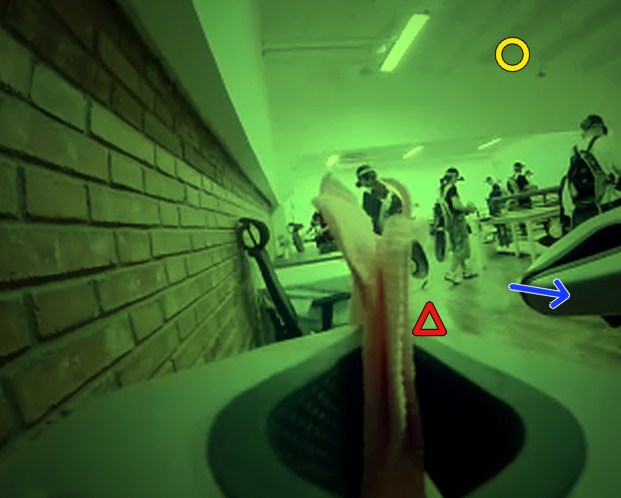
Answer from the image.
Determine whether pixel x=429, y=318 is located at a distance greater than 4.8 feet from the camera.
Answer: Yes.
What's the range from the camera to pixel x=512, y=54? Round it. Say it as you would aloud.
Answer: Eleven feet.
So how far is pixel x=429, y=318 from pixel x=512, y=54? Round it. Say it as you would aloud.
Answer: Thirteen feet.
